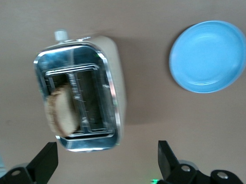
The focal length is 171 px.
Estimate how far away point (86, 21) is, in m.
0.470
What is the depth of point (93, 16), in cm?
46.4
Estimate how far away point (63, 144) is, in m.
0.388
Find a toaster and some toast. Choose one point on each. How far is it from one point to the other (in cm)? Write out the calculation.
Toaster: at (83, 92), depth ≈ 34.3 cm
Toast: at (63, 111), depth ≈ 33.3 cm
Offset across the image ≈ 5.3 cm
Depth offset = 34.3 - 33.3 = 1.0 cm
Straight-line distance = sqrt(offset across the image^2 + depth offset^2) = sqrt(5.3^2 + 1.0^2) = 5.4 cm
